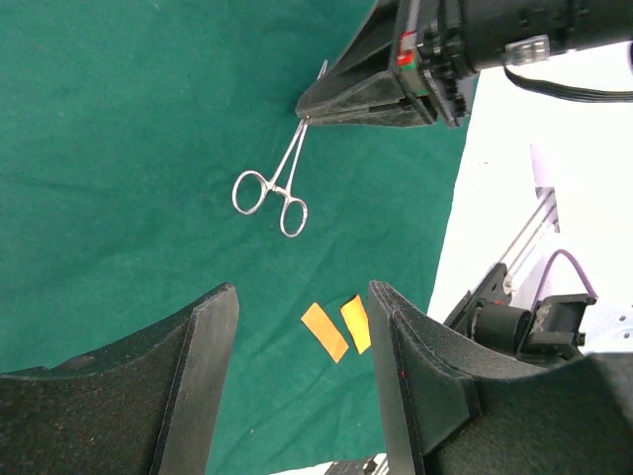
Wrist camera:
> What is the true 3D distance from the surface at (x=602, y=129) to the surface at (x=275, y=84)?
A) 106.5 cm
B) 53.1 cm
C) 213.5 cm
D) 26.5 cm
B
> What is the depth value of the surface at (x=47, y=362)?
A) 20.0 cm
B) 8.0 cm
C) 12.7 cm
A
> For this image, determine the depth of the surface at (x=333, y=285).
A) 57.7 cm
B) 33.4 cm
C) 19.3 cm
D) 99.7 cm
B
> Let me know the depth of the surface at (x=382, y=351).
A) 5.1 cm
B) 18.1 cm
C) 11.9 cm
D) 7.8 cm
C
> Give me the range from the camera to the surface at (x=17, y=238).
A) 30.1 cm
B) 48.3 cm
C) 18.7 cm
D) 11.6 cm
C
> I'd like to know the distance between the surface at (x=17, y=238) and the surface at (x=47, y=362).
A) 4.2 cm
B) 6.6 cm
B
